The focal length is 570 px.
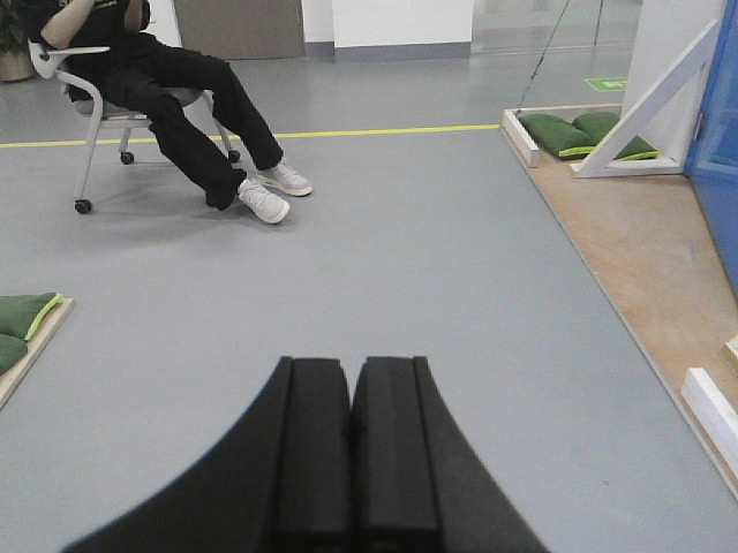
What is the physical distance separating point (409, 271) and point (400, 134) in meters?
1.22

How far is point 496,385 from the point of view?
1355mm

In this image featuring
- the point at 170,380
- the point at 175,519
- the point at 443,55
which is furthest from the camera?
the point at 443,55

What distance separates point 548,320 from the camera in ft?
5.08

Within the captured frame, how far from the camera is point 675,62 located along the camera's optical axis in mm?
2044

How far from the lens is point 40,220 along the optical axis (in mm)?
2228

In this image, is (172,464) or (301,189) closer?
(172,464)

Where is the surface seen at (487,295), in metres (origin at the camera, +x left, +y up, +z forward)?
(-0.382, -0.128, 1.658)

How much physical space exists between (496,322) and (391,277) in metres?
0.36

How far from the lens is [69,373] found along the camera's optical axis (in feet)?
4.82

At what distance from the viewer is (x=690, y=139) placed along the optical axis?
217.2cm

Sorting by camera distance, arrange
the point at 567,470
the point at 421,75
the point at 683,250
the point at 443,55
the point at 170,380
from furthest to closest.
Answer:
1. the point at 443,55
2. the point at 421,75
3. the point at 683,250
4. the point at 170,380
5. the point at 567,470

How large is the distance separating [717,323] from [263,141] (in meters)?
1.62

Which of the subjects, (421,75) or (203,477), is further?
(421,75)

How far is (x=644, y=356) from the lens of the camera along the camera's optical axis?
4.631ft

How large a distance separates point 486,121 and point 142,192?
1687 mm

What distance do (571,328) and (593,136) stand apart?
4.203 feet

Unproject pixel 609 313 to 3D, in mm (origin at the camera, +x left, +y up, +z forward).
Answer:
(-687, -169, 1556)

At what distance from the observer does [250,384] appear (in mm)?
1395

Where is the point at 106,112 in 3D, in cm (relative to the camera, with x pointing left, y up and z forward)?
(89.4, 50.2, 207.1)

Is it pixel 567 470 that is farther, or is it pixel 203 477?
pixel 567 470

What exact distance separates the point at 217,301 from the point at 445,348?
691 mm

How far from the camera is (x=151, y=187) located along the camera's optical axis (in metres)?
2.44
